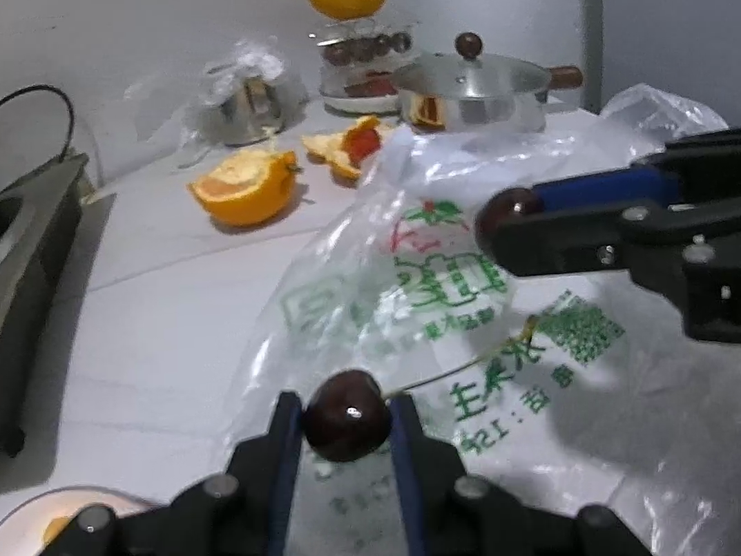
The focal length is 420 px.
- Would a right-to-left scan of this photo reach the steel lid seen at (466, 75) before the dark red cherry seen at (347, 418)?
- Yes
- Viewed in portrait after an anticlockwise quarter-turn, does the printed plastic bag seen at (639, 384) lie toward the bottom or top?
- Top
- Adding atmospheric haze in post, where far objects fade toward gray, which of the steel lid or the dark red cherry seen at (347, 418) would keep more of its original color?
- The dark red cherry
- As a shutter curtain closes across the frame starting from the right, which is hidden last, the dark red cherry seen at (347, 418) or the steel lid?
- The dark red cherry
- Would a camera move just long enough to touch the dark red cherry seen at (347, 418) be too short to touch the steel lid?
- Yes
